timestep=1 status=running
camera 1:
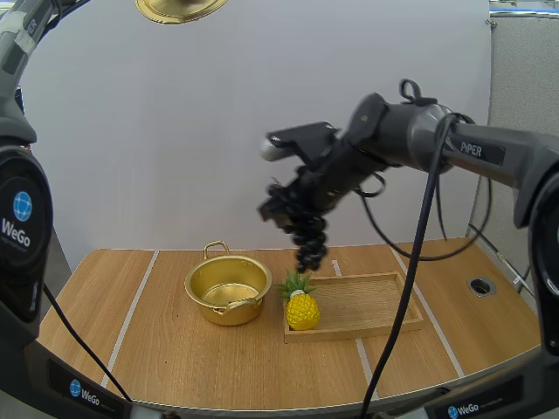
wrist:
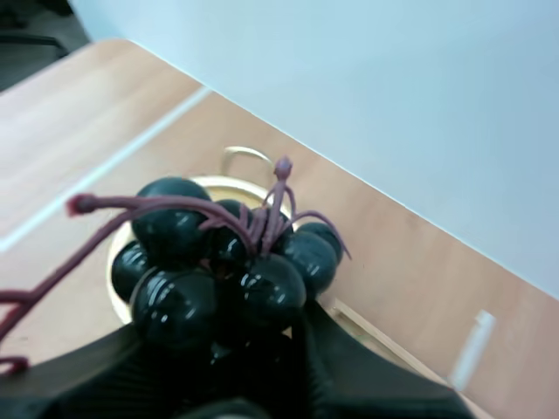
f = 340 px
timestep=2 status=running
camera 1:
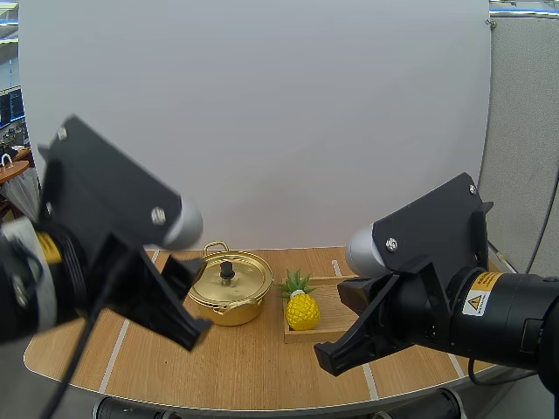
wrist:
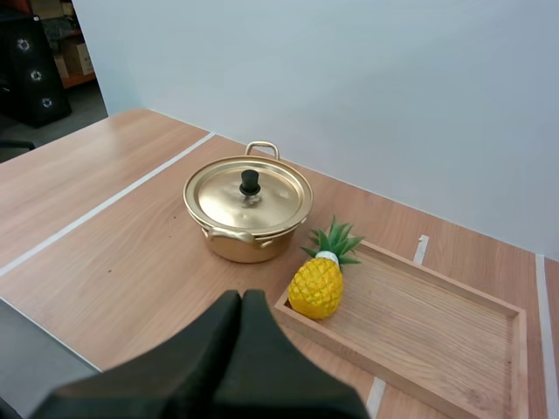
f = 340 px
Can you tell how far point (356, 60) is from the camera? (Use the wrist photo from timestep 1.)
~28.8 cm
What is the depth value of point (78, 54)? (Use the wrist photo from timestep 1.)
~49.5 cm
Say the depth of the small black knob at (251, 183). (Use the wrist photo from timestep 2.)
~43.2 cm
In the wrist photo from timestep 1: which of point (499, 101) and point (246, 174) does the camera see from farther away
point (246, 174)
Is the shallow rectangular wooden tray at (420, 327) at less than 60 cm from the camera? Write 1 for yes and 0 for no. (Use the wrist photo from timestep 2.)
1
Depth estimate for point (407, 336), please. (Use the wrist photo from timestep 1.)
~32.0 cm
